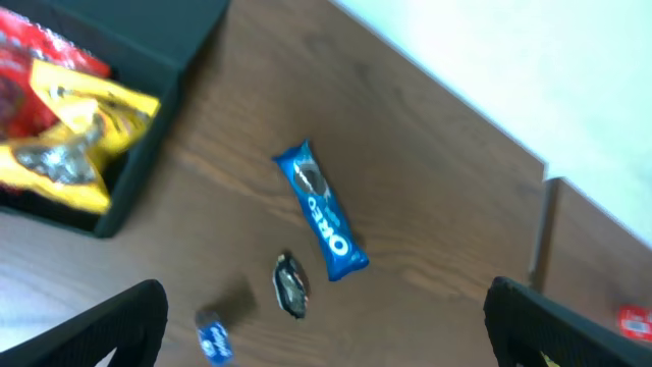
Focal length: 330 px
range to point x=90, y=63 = 342mm
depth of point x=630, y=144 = 560mm
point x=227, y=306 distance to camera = 388mm
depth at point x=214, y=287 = 385mm
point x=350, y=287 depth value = 455mm
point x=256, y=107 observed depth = 441mm
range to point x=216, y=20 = 436mm
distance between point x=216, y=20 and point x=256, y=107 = 126mm
